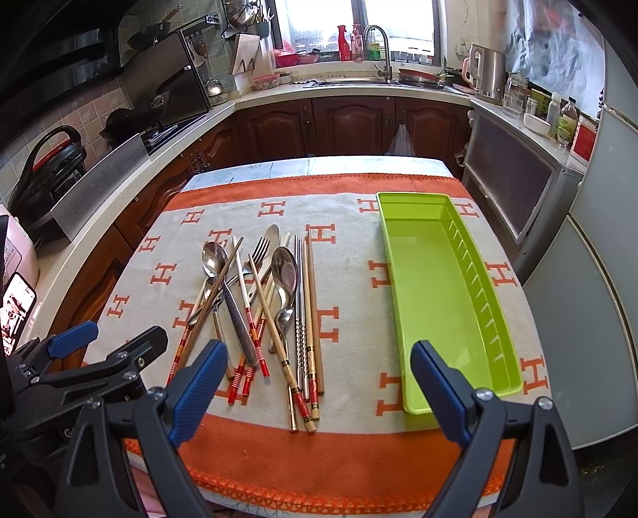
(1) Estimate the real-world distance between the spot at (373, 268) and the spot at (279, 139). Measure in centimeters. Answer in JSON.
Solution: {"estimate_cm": 98.0}
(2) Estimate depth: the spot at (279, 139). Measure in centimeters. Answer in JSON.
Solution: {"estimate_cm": 106.6}
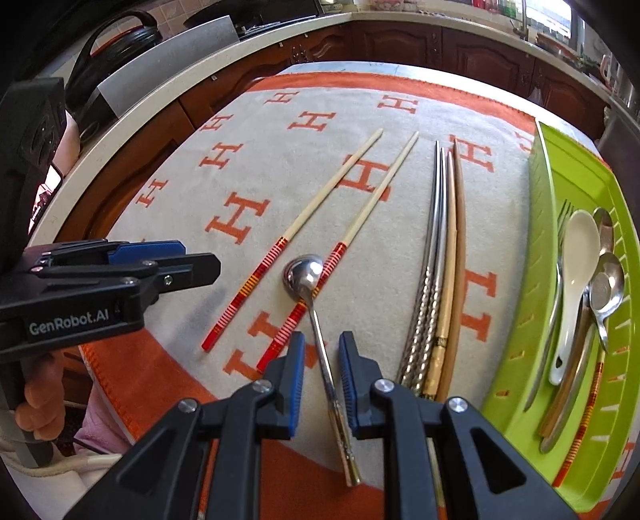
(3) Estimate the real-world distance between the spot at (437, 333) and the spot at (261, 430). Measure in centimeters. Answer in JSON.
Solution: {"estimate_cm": 9.8}
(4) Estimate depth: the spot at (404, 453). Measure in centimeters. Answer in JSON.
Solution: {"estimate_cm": 4.5}
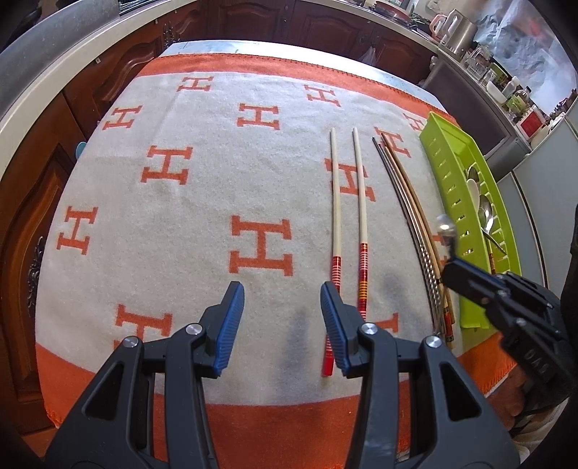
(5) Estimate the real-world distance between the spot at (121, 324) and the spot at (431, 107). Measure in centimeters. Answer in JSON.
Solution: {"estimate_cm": 60.6}
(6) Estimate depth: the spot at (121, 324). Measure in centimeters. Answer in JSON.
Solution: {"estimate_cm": 11.8}
